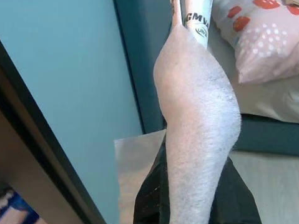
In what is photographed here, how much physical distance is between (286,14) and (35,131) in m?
0.71

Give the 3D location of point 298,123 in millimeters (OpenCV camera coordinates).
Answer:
(514, 39, 862)

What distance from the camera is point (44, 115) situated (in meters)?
0.46

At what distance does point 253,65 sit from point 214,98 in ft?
2.21

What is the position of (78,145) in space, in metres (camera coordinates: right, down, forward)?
(-0.156, 0.074, 0.569)

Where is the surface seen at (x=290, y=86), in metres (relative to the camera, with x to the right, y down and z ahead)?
(0.438, -0.080, 0.775)

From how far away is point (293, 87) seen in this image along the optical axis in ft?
2.55

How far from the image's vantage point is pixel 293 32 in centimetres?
67.1

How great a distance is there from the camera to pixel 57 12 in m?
0.46

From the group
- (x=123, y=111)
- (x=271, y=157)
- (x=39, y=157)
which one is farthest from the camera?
(x=271, y=157)

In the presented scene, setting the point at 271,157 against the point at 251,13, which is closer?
the point at 251,13

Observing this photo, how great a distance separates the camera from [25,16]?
0.39 metres

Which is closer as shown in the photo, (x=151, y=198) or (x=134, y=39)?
(x=151, y=198)

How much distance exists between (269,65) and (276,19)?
0.450 feet

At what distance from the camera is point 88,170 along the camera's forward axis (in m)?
0.62

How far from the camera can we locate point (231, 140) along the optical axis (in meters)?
0.06

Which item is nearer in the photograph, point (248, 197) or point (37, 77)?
point (248, 197)

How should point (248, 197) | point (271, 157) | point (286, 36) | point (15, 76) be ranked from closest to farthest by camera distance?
point (248, 197), point (15, 76), point (286, 36), point (271, 157)

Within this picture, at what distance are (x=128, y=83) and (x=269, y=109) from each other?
483 millimetres

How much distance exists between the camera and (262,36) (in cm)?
68.0

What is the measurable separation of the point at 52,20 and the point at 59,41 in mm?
37

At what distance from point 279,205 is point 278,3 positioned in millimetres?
676

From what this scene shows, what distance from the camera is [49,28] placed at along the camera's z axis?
0.45 metres
